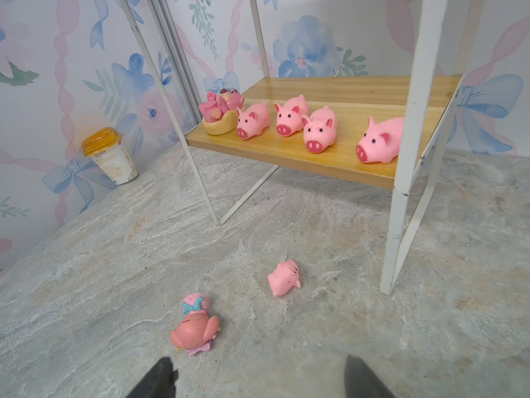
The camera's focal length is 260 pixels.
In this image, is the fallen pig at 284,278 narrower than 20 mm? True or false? false
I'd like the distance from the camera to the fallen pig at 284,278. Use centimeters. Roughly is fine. The range from the camera to the fallen pig at 284,278 is 33 cm.
